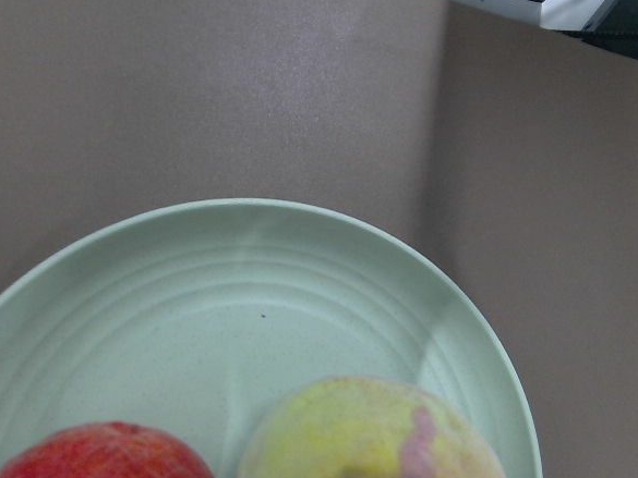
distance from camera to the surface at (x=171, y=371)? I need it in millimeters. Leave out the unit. 200
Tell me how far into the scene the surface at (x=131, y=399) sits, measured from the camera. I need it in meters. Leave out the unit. 0.196
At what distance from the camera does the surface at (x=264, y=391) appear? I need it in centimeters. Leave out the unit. 20.8
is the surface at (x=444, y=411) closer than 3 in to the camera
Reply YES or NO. NO
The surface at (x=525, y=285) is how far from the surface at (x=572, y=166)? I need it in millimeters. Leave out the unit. 67
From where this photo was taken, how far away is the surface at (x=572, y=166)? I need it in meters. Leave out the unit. 0.252
